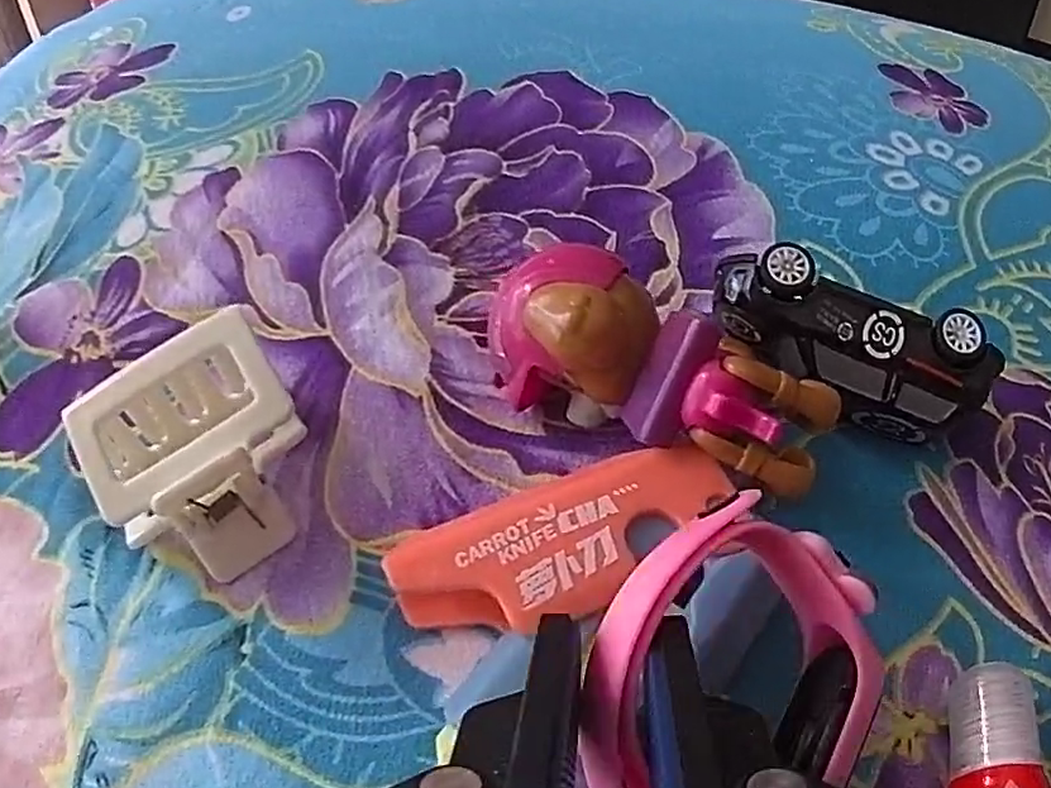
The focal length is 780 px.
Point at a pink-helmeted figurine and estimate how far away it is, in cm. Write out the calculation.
Location: (571, 320)
Edge pixels: (492, 306), (836, 420)
Size in pixels = √((836 - 492)² + (420 - 306)²) = 362 px
Real size ≈ 7.8 cm
Depth = focal length · real size / size in pixels = 780 · 7.8 / 362 = 16.8 cm
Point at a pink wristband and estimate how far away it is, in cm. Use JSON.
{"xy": [830, 600], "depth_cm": 12.9}
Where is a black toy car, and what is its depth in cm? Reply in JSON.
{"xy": [907, 377], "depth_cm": 16.6}
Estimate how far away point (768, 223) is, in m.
0.225
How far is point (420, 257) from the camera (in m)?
0.213
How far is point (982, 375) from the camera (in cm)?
16.4
